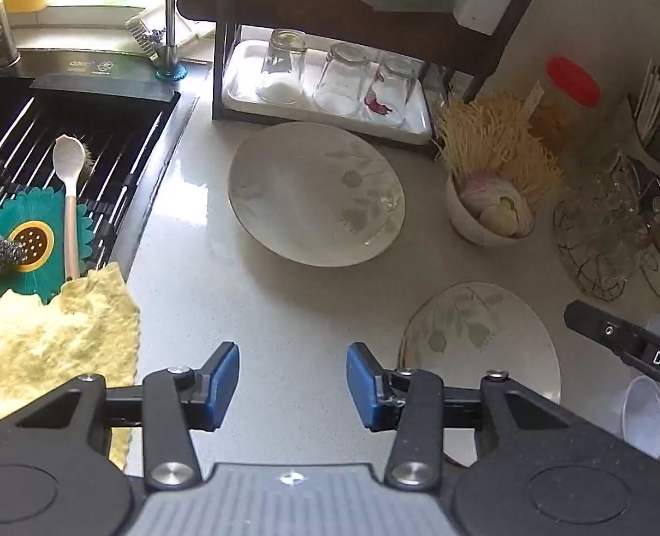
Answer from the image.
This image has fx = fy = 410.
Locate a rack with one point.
column 350, row 24
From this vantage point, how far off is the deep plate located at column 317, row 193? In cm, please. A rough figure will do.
44 centimetres
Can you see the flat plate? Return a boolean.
true
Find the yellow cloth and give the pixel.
column 17, row 346
